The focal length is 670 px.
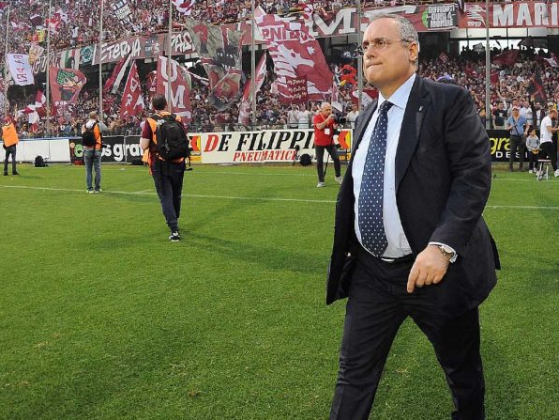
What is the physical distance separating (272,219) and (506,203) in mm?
4296

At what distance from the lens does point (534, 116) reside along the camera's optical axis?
1800 centimetres

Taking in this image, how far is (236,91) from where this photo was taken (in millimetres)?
28253

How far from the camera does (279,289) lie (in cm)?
621

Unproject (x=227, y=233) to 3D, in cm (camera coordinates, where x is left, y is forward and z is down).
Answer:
(71, 945, 32)

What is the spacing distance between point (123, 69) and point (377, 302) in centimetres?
3713

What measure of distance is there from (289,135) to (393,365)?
18856mm

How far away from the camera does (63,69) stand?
41.5 meters

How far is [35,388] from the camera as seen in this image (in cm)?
412

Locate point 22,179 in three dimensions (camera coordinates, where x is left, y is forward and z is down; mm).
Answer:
(7672, 20763, -916)

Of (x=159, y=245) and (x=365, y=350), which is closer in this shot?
(x=365, y=350)

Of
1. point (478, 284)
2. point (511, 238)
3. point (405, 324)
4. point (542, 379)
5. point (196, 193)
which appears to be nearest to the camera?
point (478, 284)

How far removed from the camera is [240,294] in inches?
240

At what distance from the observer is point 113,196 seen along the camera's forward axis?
14.8m

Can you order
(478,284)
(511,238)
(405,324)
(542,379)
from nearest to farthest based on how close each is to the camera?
1. (478,284)
2. (542,379)
3. (405,324)
4. (511,238)

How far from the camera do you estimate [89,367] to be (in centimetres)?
443

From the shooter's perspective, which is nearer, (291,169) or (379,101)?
(379,101)

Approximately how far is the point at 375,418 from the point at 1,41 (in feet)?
192

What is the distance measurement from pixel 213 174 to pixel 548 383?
16.7m

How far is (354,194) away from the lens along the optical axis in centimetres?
282

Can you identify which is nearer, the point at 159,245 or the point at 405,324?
the point at 405,324

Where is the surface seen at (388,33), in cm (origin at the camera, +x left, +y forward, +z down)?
(-44, 266, -71)

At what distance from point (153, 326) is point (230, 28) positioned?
26.4 metres
